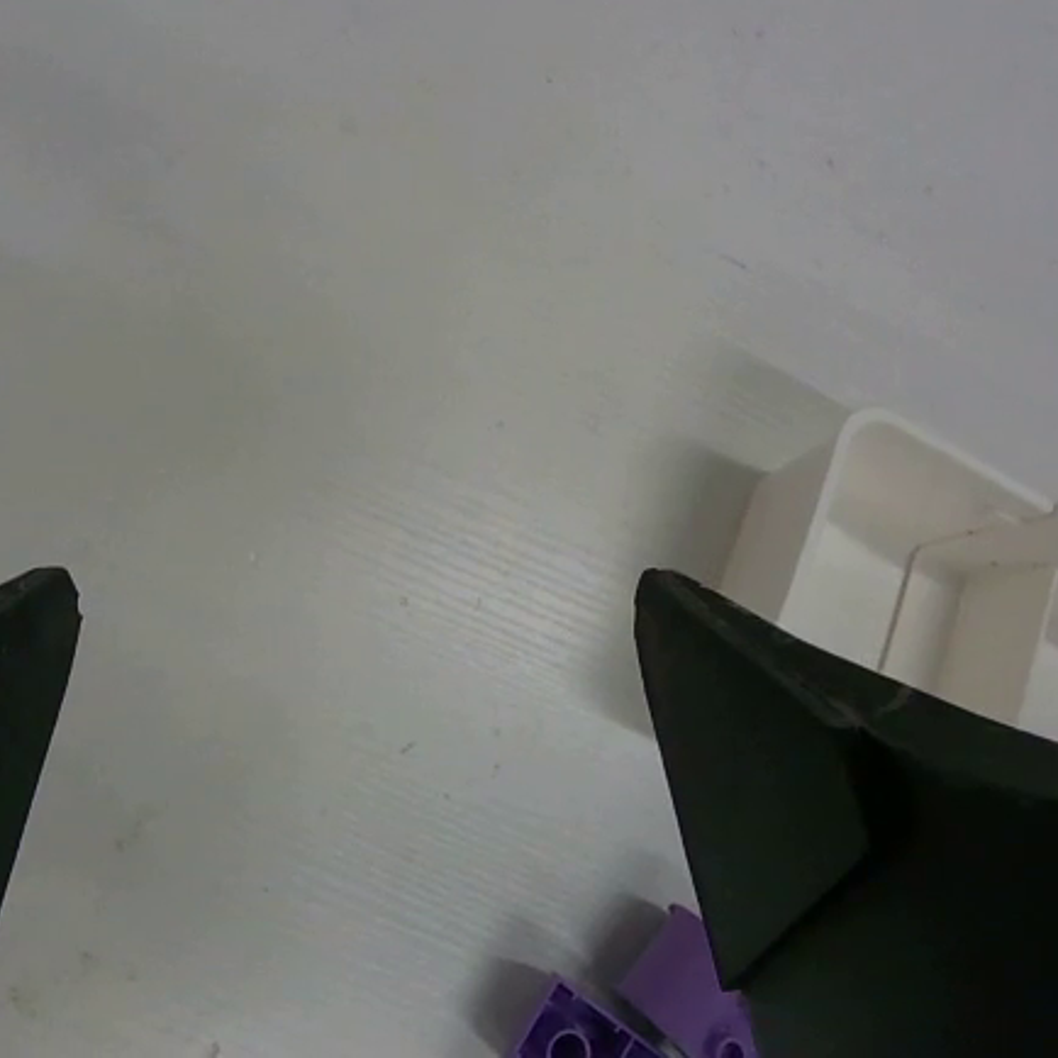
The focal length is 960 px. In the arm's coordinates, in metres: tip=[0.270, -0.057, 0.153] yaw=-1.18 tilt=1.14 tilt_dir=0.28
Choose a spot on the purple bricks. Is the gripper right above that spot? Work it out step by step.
Purple bricks: pixel (596, 1022)
Going straight down, the gripper lands at: (283, 653)
Error right in the image ≈ 0.089 m
Error up in the image ≈ -0.105 m
Image right, in the arm's axes = (cos(yaw), sin(yaw)) = (cos(-1.18), sin(-1.18)) = (0.381, -0.925)
Image up, in the arm's axes = (-sin(yaw), cos(yaw)) = (0.925, 0.381)
Move = error right × image right + error up × image up = 0.089 × (0.381, -0.925) + (-0.105) × (0.925, 0.381) = (-0.063, -0.122) m
Goal = tip + move = (0.270, -0.057) + (-0.063, -0.122) = (0.207, -0.179) m
Length of the move = √((-0.063)² + (-0.122)²) = 0.137 m
Lined up (within 0.02 m)? 0.137 ≥ 0.02, so no
